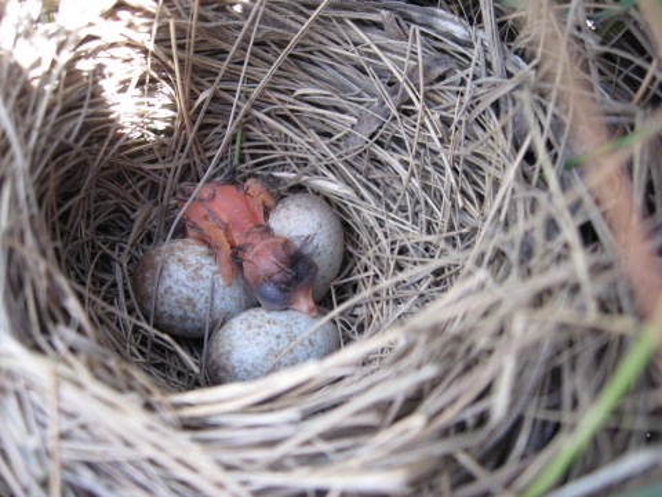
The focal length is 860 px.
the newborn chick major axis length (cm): 2.8
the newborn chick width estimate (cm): 1.3
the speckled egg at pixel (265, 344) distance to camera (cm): 12.2
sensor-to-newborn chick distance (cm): 13.2
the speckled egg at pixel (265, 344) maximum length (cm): 1.9
